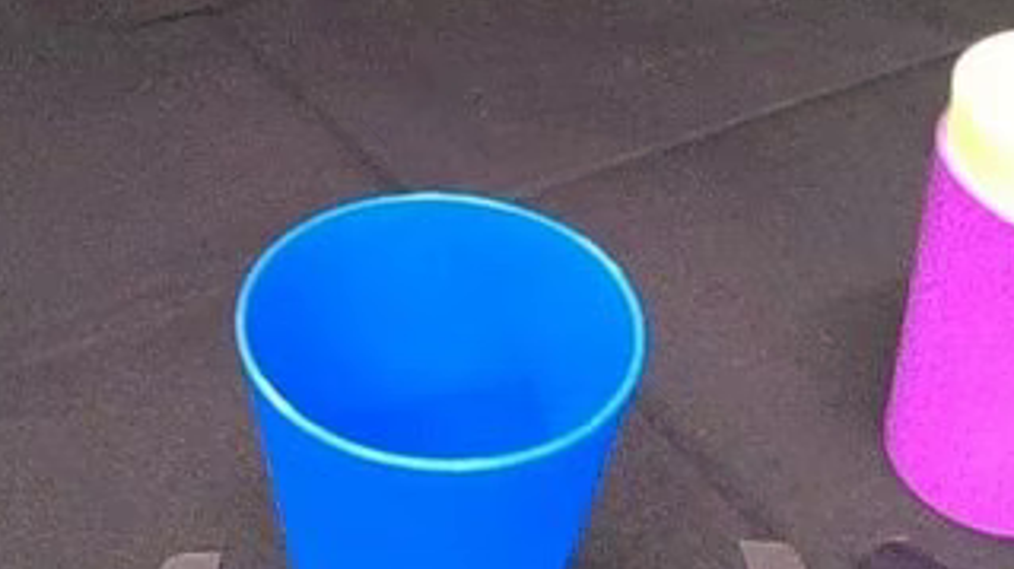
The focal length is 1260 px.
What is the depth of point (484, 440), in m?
0.244
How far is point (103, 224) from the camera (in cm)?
34.6
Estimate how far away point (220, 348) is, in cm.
30.7
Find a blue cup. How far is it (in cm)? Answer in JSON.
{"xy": [440, 344], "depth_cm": 23.6}
